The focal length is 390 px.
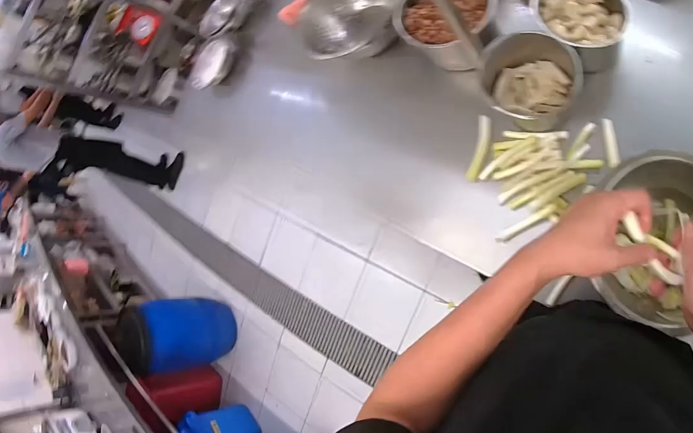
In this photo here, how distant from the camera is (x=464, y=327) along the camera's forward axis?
356mm

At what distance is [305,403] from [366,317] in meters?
0.592

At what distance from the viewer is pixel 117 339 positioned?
1.748 metres

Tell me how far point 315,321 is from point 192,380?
764 millimetres

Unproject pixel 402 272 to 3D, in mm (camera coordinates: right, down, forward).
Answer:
(238, 237, 1649)

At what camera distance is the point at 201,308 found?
2.007 metres

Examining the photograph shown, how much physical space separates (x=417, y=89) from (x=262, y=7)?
60.0 centimetres

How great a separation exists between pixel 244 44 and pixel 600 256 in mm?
1100

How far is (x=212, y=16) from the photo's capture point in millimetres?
1074

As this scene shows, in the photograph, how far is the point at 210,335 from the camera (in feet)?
6.578

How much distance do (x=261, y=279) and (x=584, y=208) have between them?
1889 mm

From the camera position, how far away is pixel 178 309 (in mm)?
1849

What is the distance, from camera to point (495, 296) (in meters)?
0.355

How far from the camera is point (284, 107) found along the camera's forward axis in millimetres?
2069

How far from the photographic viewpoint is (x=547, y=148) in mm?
569

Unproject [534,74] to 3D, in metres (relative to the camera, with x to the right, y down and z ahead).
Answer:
(0.307, -0.259, 0.588)

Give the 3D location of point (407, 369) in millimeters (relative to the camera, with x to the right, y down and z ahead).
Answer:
(59, 152, 367)
